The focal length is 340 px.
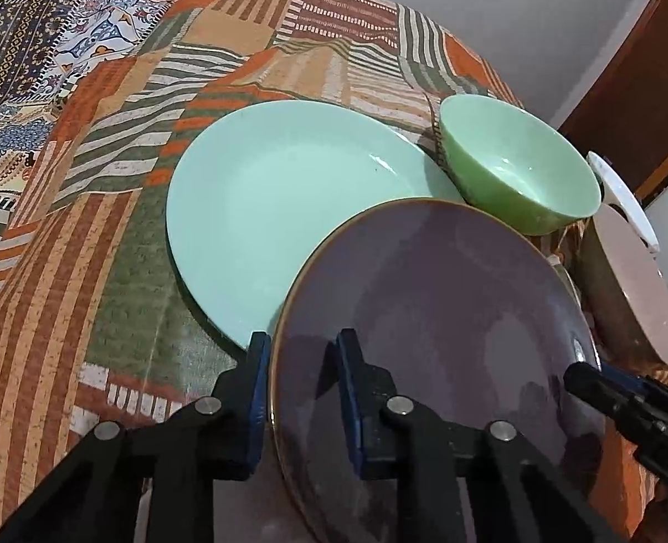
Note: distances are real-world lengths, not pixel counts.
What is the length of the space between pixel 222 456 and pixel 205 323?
0.263ft

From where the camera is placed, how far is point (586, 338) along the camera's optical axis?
0.548ft

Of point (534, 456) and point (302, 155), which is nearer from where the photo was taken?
point (534, 456)

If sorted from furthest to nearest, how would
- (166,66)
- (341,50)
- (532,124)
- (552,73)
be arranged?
(552,73)
(341,50)
(166,66)
(532,124)

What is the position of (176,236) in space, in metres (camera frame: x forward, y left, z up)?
(0.137, 0.069, 0.015)

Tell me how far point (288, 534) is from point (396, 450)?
0.253 ft

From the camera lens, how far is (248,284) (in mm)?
148

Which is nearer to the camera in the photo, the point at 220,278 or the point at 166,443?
the point at 166,443

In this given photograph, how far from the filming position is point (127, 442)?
6.4cm

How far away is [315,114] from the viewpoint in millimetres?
211

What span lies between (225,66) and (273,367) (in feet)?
1.078

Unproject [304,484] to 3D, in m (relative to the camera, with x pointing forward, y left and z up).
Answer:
(0.097, 0.008, -0.071)

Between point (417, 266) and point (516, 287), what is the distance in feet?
0.240

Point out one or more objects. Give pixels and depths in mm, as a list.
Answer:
- mint plate (284, 195): 185 mm
- white plate (251, 533): 101 mm
- bench (46, 339): 126 mm

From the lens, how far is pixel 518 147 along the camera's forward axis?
255mm

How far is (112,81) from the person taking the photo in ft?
0.919

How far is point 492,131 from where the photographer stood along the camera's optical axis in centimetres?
25.1

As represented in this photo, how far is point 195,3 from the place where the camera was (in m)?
0.387
